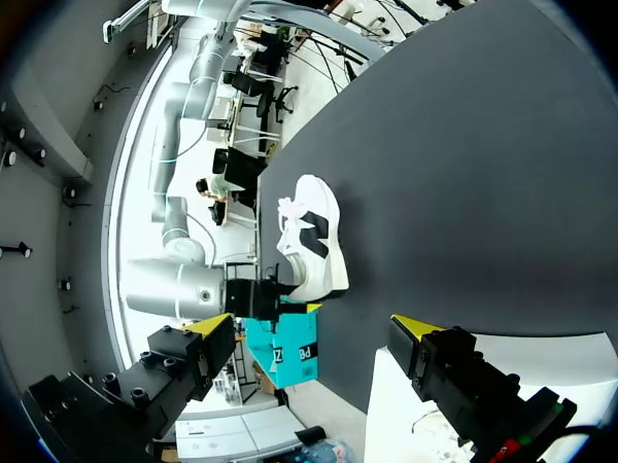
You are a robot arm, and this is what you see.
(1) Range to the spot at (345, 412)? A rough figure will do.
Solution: Somewhere near 61 inches.
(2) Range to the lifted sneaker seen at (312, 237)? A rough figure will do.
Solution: Somewhere near 17 inches.
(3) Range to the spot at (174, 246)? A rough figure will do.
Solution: Somewhere near 15 inches.
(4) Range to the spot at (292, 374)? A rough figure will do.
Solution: Somewhere near 24 inches.
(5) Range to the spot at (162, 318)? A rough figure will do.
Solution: Somewhere near 105 inches.
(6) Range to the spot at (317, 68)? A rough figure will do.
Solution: Somewhere near 90 inches.
